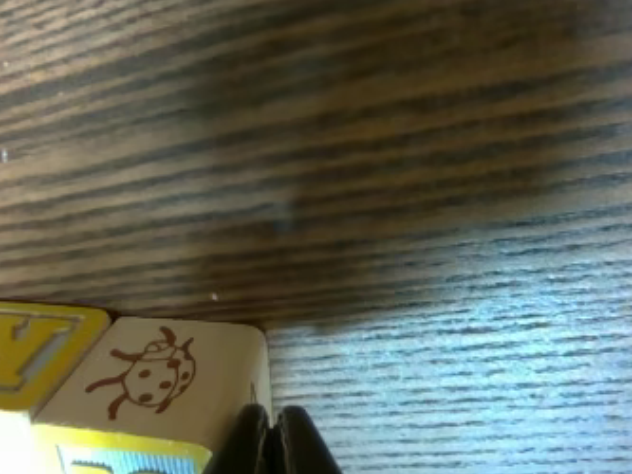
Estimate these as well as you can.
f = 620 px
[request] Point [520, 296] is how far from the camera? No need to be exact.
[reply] 4 inches.
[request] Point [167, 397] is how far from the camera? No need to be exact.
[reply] 4 inches.
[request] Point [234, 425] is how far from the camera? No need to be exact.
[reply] 3 inches.
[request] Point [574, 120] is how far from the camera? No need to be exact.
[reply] 3 inches.
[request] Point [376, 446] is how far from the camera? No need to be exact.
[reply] 5 inches.
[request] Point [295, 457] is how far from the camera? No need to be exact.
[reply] 3 inches.
